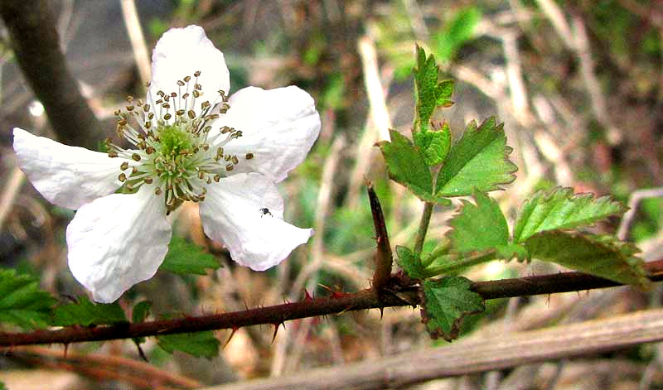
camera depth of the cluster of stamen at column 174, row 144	122 mm
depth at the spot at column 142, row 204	114 mm
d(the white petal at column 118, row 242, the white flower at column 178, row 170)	15 mm
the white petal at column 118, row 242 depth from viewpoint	108 mm
